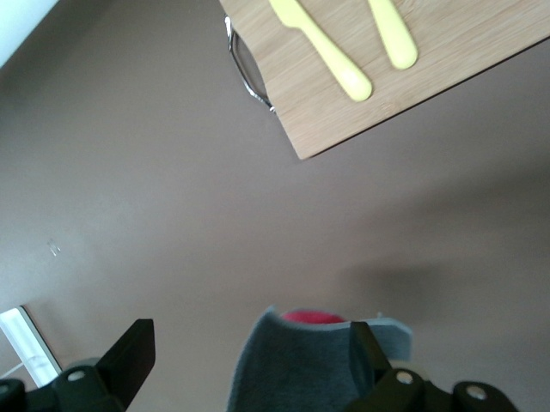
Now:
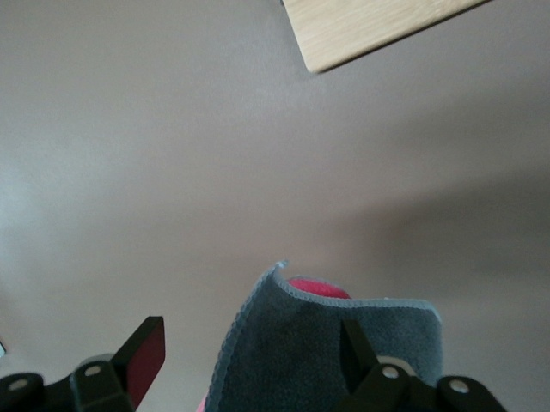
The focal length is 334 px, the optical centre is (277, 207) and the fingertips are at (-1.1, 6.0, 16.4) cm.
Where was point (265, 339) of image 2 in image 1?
[267, 359]
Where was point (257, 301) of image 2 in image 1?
[258, 334]
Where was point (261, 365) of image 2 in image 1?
[265, 377]
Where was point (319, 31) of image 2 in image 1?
[304, 131]
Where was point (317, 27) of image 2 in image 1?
[302, 128]
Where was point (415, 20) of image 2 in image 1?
[372, 120]
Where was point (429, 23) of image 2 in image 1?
[382, 120]
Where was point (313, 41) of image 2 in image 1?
[300, 138]
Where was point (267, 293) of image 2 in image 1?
[266, 328]
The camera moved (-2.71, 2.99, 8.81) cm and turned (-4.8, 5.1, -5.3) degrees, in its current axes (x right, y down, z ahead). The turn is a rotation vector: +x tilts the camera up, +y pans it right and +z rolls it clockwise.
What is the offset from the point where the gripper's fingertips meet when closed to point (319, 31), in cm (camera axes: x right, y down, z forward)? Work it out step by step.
Same point in image 1: (304, 131)
Lens distortion: small
Corrected for the turn = (304, 131) rotated by (4.8, -5.1, 5.3) degrees = (283, 103)
Shift in y = 103 - 31 = 72 px
Pixels from centre = 103 - 207 = -104 px
Depth = (focal length * move down - pixels from centre * move ahead) / shift = (334 * 2.99 - (-104) * 8.81) / 72 = (998.66 - (-916.24)) / 72 = 1914.9 / 72 = 26.6 cm
Right of the camera = (x - centre x) * depth / focal length = (319 - 277) * 26.6 / 334 = 3.3 cm
Down from the camera = (y - centre y) * depth / focal length = (31 - 207) * 26.6 / 334 = -14.0 cm
From the fingertips = (right, down, depth) - fingertips = (3.3, -14.0, 26.6) - (-1.1, 6.0, 16.4) = (4.4, -20.0, 10.2) cm
Between the fingers? no
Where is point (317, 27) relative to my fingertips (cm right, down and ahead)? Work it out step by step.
Same point in image 1: (302, 128)
Lens distortion: small
Corrected for the turn = (302, 128) rotated by (4.8, -5.1, 5.3) degrees = (281, 100)
Shift in y = 100 - 27 = 73 px
Pixels from centre = 100 - 207 = -107 px
Depth = (focal length * move down - pixels from centre * move ahead) / shift = (334 * 2.99 - (-107) * 8.81) / 73 = (998.66 - (-942.67)) / 73 = 1941.33 / 73 = 26.6 cm
Right of the camera ≈ 3.3 cm
Down from the camera ≈ -14.5 cm
From the fingertips = (right, down, depth) - fingertips = (3.3, -14.5, 26.6) - (-1.1, 6.0, 16.4) = (4.4, -20.5, 10.2) cm
Between the fingers? no
